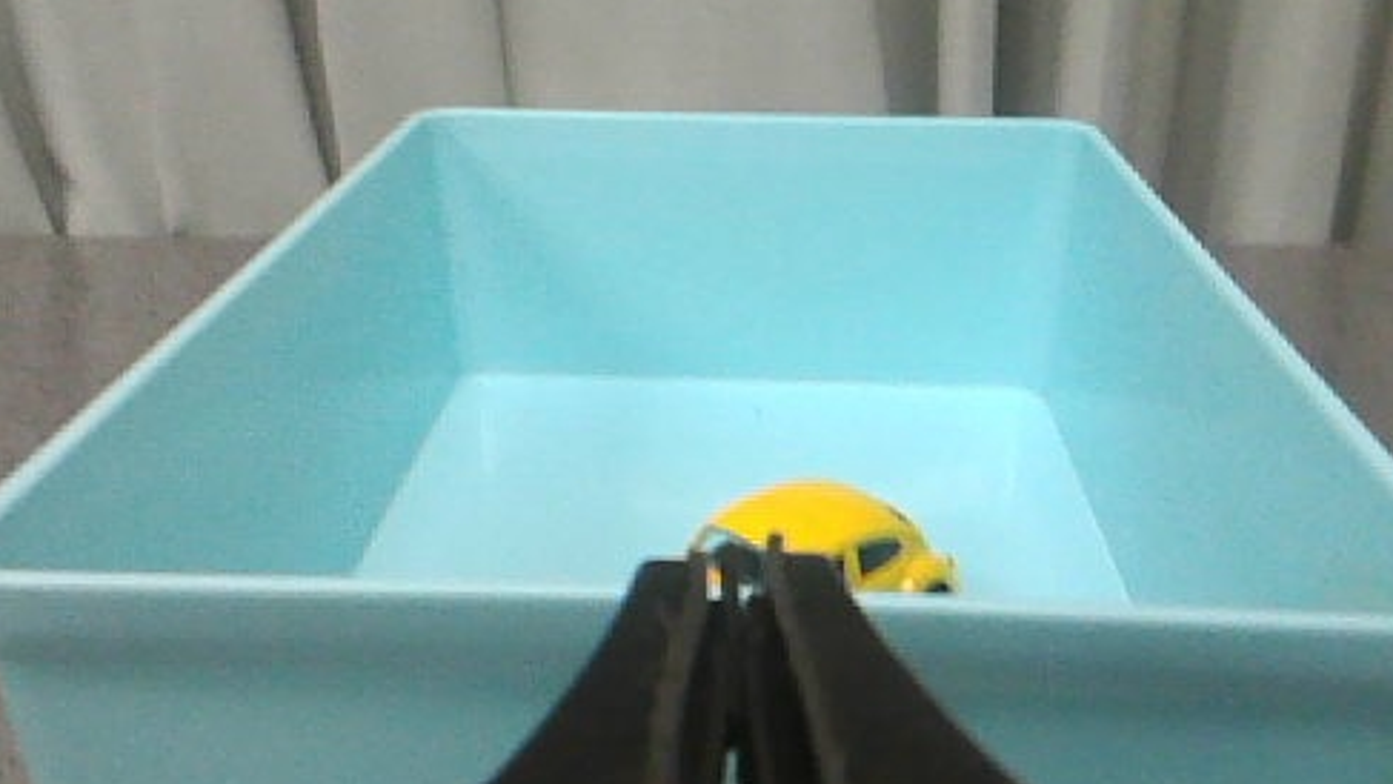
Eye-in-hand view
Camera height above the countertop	21.4 cm
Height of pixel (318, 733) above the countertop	7.5 cm
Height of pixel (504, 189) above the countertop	7.7 cm
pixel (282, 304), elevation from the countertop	9.1 cm
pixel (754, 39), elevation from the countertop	10.1 cm
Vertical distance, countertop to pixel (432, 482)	0.0 cm
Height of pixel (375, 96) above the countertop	7.5 cm
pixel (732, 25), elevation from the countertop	10.8 cm
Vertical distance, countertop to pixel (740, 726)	14.1 cm
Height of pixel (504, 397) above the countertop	0.0 cm
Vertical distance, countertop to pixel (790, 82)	8.1 cm
